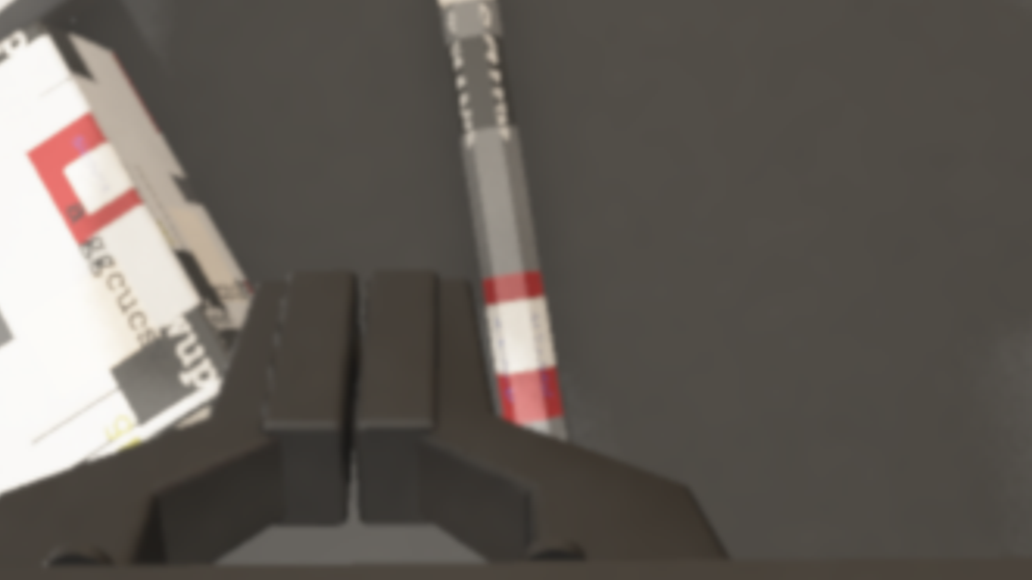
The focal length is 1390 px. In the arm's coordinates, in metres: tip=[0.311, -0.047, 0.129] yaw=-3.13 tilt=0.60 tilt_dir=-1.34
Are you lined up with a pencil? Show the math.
Pencil: pixel (497, 179)
Spot straight below the gripper: (485, 309)
Error right in the picture ~ 0.004 m
Error up in the picture ~ 0.024 m
Picture right, in the arm's axes = (cos(yaw), sin(yaw)) = (cos(-3.13), sin(-3.13)) = (-1.000, -0.012)
Picture up, in the arm's axes = (-sin(yaw), cos(yaw)) = (0.012, -1.000)
Move = error right * picture right + error up * picture up = 0.004 * (-1.000, -0.012) + 0.024 * (0.012, -1.000) = (-0.004, -0.024) m
Goal = tip + move = (0.311, -0.047) + (-0.004, -0.024) = (0.307, -0.071) m
Distance to move = sqrt((-0.004)**2 + (-0.024)**2) = 0.024 m
Lined up (within 0.02 m)? 0.024 >= 0.02, so no
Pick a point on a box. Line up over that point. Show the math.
Box: pixel (14, 275)
Spot straight below the gripper: (485, 309)
Error right in the picture ~ -0.078 m
Error up in the picture ~ 0.007 m
Picture right, in the arm's axes = (cos(yaw), sin(yaw)) = (cos(-3.13), sin(-3.13)) = (-1.000, -0.012)
Picture up, in the arm's axes = (-sin(yaw), cos(yaw)) = (0.012, -1.000)
Move = error right * picture right + error up * picture up = -0.078 * (-1.000, -0.012) + 0.007 * (0.012, -1.000) = (0.078, -0.006) m
Goal = tip + move = (0.311, -0.047) + (0.078, -0.006) = (0.389, -0.053) m
Distance to move = sqrt(0.078**2 + (-0.006)**2) = 0.078 m
Lined up before moving (within 0.02 m)? 0.078 >= 0.02, so no
